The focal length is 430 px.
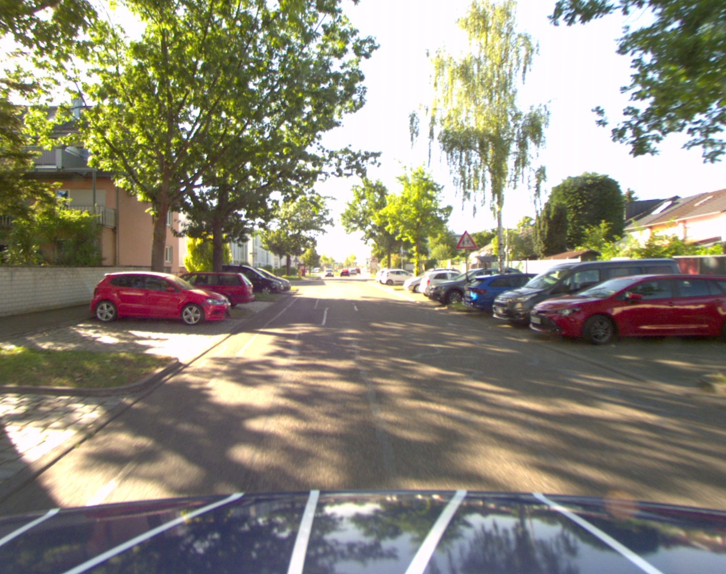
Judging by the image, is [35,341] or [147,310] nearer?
[35,341]

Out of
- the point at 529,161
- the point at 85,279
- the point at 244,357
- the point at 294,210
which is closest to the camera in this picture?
the point at 244,357

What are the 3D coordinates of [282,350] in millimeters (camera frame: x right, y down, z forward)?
(-1745, 1315, 9000)

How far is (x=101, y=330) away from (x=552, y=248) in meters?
22.4

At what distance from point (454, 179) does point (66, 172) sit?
62.8ft

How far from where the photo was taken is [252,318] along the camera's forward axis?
14.5 meters

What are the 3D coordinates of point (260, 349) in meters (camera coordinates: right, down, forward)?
(-2.23, 1.31, 9.14)

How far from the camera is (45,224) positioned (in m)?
13.8

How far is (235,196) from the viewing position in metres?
24.3

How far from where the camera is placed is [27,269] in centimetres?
1179

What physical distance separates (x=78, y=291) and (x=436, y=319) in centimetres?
1274

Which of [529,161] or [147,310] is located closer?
[147,310]

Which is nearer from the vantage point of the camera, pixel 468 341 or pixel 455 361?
pixel 455 361

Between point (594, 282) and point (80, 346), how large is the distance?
41.5ft

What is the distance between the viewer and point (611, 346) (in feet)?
31.7

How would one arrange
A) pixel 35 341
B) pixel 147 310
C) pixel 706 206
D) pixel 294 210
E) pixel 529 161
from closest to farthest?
pixel 35 341 < pixel 147 310 < pixel 529 161 < pixel 706 206 < pixel 294 210

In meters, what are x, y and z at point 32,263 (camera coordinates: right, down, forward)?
(-10.26, -0.73, 12.31)

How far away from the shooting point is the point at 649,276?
1222 centimetres

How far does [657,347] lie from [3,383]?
40.6 feet

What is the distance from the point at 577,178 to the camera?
3271cm

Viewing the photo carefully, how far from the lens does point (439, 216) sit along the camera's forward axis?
3433cm

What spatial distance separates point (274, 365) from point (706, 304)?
921 centimetres

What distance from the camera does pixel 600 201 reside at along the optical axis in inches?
1246
